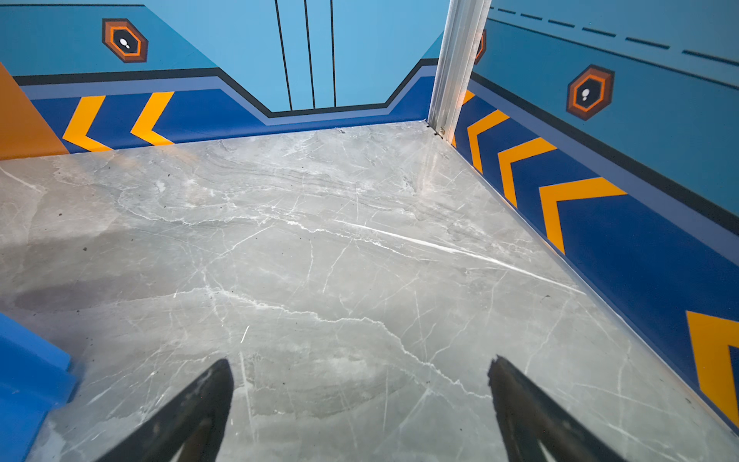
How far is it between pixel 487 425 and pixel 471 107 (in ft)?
1.350

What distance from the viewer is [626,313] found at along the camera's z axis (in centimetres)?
25.5

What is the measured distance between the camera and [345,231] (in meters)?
0.259

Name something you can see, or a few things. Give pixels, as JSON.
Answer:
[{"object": "bin", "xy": [28, 380]}]

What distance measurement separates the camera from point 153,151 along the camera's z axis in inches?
13.78

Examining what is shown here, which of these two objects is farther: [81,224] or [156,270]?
[81,224]

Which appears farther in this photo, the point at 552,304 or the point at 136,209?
the point at 136,209

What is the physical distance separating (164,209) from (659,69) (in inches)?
18.25

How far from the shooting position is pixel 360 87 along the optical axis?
16.78 inches

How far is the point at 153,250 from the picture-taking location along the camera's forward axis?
0.775 ft

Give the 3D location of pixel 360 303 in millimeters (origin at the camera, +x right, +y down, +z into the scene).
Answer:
(-2, 59, 206)

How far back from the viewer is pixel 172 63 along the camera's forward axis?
34.2cm

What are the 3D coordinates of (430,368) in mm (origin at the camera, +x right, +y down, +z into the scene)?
(46, 91, 175)

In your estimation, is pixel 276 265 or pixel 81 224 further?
pixel 81 224

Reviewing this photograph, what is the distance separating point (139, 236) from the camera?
246 millimetres

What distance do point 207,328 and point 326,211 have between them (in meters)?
0.144

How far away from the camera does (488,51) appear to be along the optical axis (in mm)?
374

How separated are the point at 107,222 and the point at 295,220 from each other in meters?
0.185
